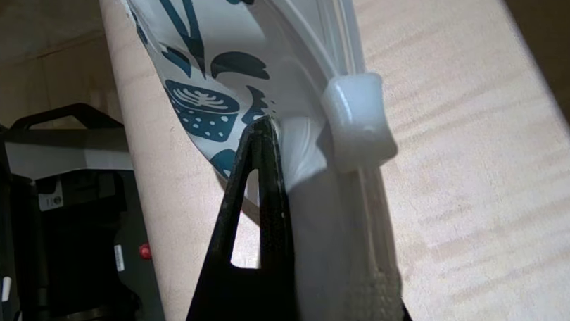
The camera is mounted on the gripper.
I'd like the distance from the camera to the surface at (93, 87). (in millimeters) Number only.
1037

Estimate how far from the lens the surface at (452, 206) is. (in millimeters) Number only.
218

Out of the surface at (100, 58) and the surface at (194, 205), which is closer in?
surface at (194, 205)

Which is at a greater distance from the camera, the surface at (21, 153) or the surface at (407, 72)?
surface at (21, 153)

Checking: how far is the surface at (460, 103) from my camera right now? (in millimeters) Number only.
230

